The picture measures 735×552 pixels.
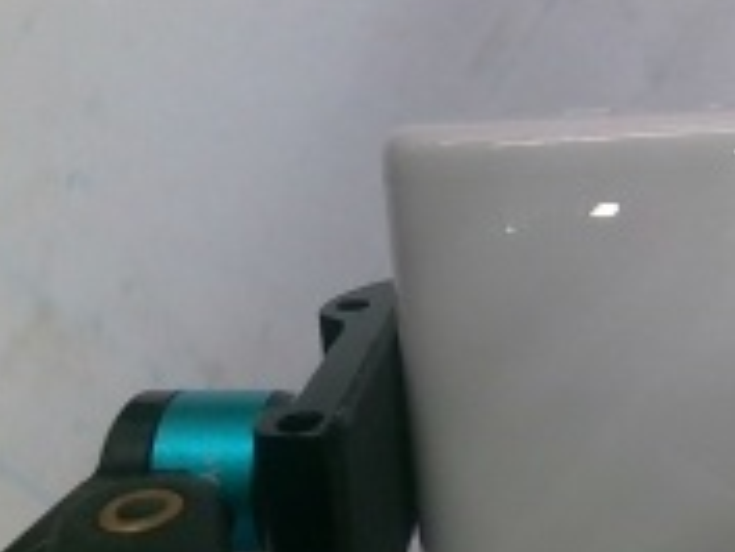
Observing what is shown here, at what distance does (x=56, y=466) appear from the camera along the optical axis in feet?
0.969

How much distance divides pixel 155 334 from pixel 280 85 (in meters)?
0.082

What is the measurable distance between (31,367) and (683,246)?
0.854ft

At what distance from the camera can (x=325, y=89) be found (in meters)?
0.272

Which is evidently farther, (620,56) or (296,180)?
(296,180)

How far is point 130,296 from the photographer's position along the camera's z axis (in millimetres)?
288

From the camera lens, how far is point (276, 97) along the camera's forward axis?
0.276m

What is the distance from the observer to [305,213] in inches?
10.76

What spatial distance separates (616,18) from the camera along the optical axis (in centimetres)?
24.9

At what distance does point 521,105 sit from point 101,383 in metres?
0.150

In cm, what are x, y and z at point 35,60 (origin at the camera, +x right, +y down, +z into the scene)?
(-9.5, -6.3, 29.6)

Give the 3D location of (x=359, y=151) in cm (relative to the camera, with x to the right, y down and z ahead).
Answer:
(-0.1, -3.5, 26.9)

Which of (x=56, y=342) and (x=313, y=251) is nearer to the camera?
(x=313, y=251)

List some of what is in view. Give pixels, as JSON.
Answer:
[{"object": "white charger", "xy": [645, 367]}]

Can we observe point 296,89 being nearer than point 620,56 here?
No

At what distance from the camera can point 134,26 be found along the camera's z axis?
0.943 feet

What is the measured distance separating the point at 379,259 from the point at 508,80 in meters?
0.063

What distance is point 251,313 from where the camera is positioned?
0.278 m
